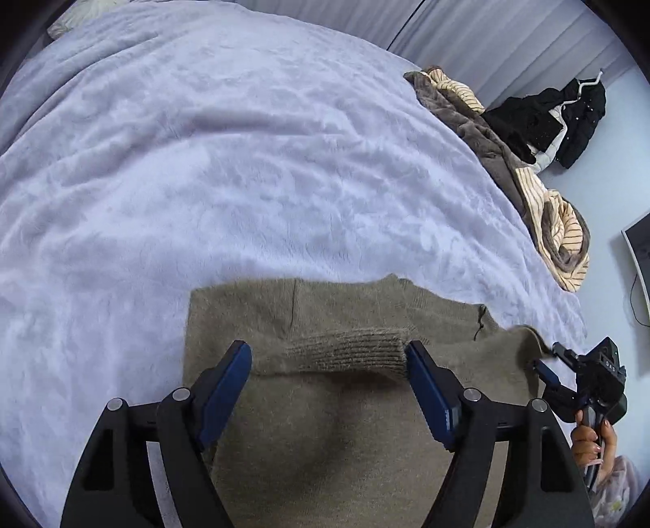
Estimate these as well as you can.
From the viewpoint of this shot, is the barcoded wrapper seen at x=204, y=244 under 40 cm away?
Not in this picture.

